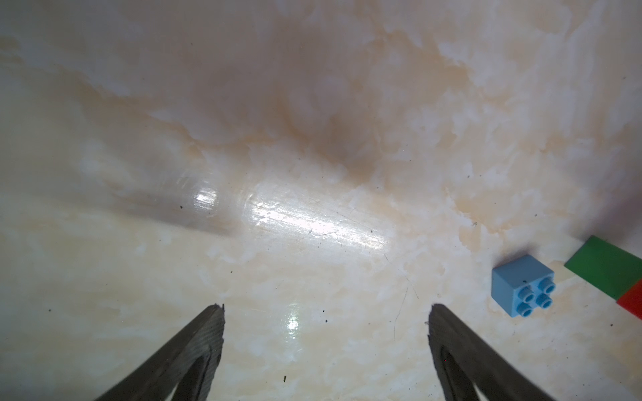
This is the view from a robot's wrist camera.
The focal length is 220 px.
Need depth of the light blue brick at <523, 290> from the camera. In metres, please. The depth is 0.158 m.
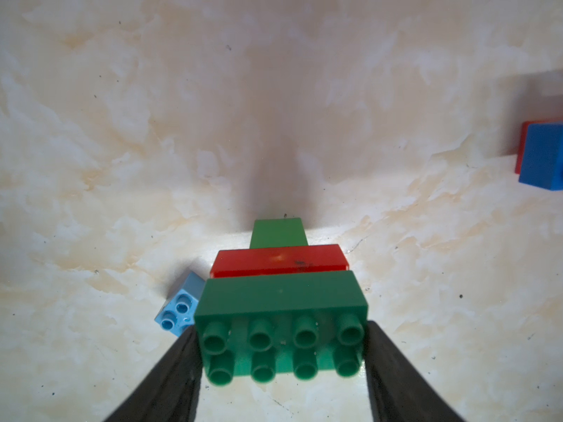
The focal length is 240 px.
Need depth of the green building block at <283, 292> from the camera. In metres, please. The depth is 0.089 m.
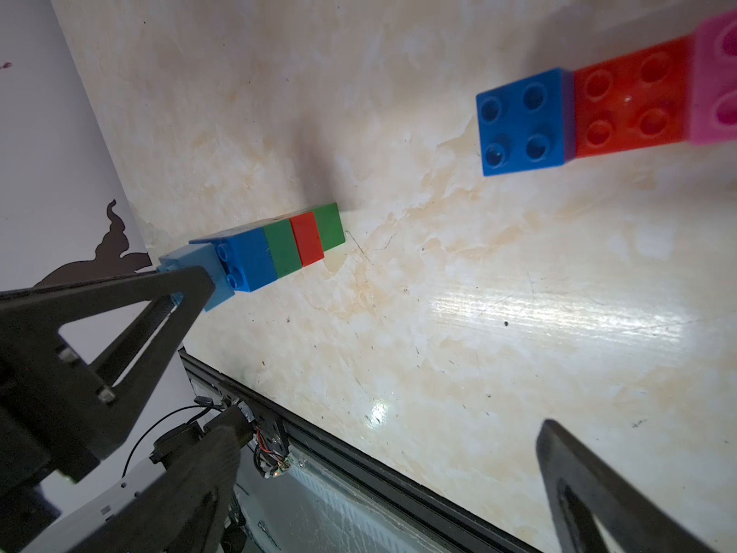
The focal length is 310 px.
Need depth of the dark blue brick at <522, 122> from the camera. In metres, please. The depth is 0.115 m.
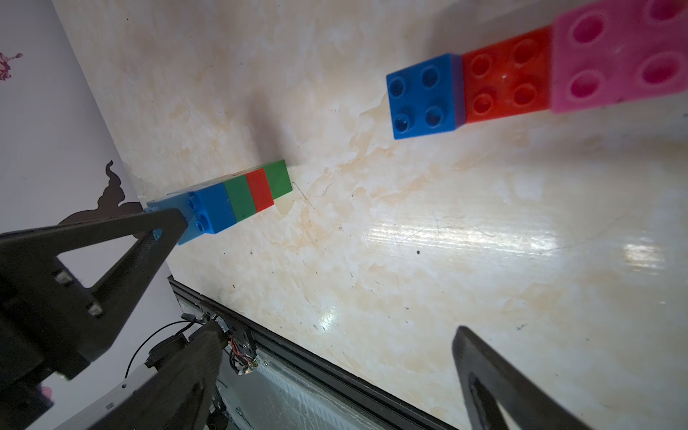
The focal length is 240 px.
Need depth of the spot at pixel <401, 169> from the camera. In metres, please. The depth is 0.178 m.
